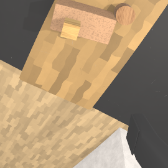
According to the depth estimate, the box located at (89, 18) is 37 cm from the camera.
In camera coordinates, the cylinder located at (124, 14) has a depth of 40 cm.
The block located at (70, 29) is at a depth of 35 cm.
